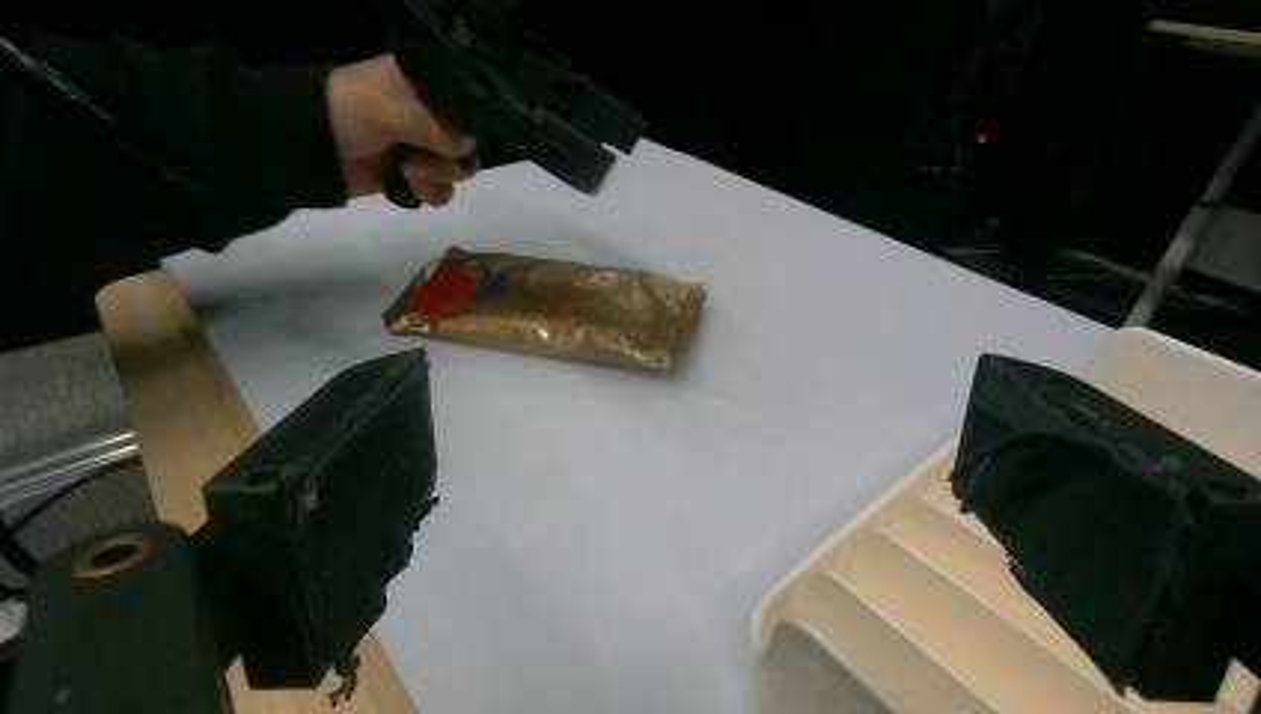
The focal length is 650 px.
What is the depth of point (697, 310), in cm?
42.0
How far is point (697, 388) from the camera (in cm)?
38.3
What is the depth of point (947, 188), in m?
1.789
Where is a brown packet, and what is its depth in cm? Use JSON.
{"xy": [518, 304], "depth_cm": 40.7}
